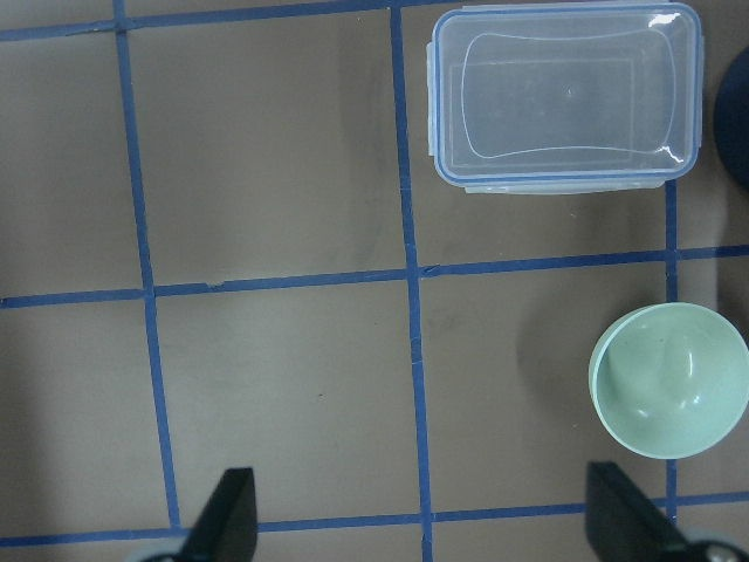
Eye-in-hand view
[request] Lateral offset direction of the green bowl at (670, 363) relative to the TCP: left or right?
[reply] It's right for the green bowl.
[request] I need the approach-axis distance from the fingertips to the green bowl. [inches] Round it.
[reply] About 13 in.
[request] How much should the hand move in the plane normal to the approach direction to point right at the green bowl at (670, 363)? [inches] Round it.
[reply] The gripper should go 10 in right and 2 in down.
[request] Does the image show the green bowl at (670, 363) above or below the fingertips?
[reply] In the image, the green bowl at (670, 363) is above the fingertips.
